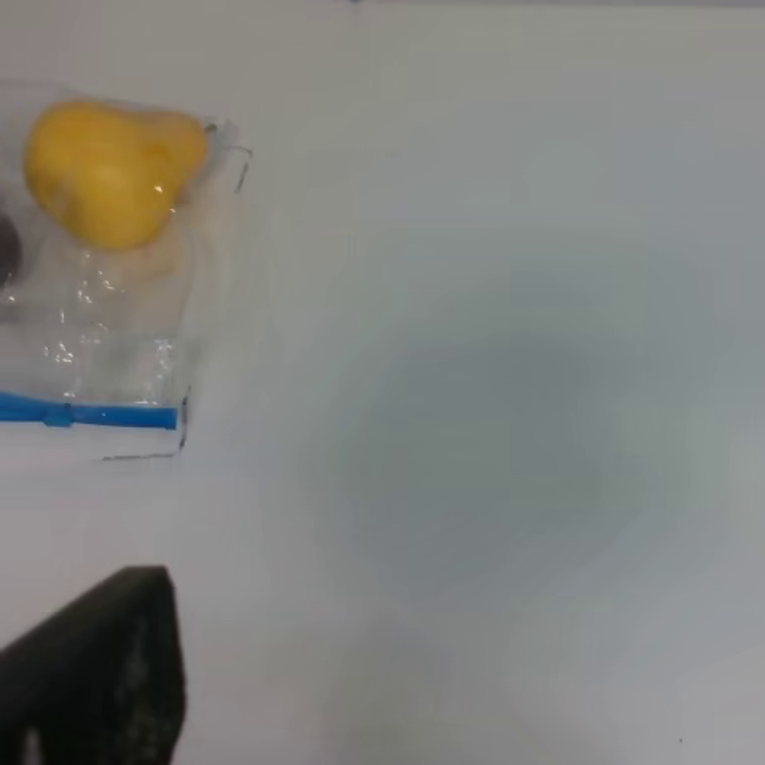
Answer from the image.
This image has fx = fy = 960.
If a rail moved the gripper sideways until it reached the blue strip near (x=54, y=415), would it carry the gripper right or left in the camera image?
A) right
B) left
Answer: B
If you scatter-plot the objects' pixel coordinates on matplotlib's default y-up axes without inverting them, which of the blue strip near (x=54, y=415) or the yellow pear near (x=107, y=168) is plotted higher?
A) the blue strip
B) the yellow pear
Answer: A
